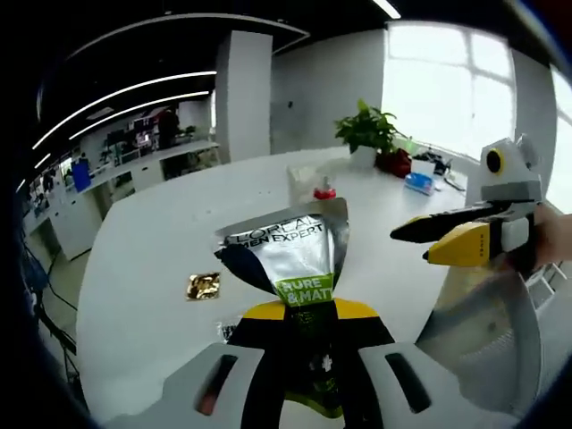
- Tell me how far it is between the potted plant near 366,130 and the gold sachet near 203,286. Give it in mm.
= 969
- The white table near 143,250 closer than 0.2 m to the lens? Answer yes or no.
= No
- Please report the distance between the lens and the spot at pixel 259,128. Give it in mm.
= 2653
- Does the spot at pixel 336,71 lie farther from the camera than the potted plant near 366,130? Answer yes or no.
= Yes
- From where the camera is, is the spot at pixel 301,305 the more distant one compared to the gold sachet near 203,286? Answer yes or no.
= No
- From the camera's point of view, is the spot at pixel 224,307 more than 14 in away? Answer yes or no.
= No
